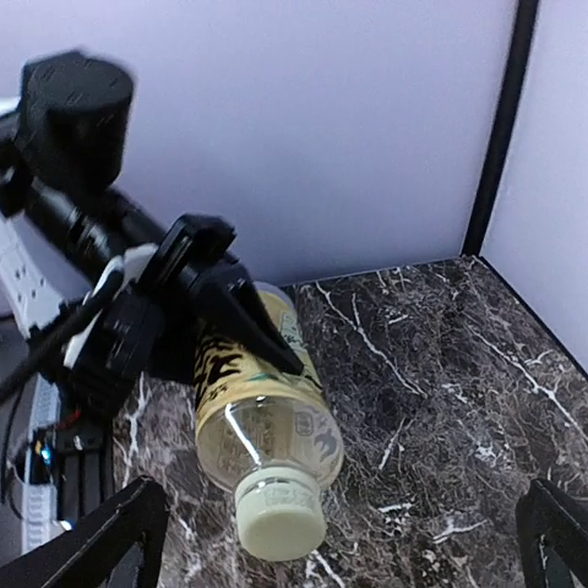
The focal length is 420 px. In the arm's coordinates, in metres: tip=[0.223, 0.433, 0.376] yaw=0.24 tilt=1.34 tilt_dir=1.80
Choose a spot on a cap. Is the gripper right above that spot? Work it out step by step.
Cap: at (282, 526)
Going straight down, the gripper lands: below the image
Gap right in the image ≈ -0.018 m
Gap up in the image ≈ 0.006 m
Image right, in the arm's axes = (cos(yaw), sin(yaw)) = (cos(0.24), sin(0.24)) = (0.971, 0.238)
Image up, in the arm's axes = (-sin(yaw), cos(yaw)) = (-0.238, 0.971)
Move = gap right × image right + gap up × image up = -0.018 × (0.971, 0.238) + 0.006 × (-0.238, 0.971) = (-0.019, 0.002) m
New position = tip + move = (0.223, 0.433) + (-0.019, 0.002) = (0.204, 0.435) m
Distance to move = √((-0.019)² + 0.002²) = 0.019 m
Lined up (within 0.02 m)? 0.019 < 0.02, so yes
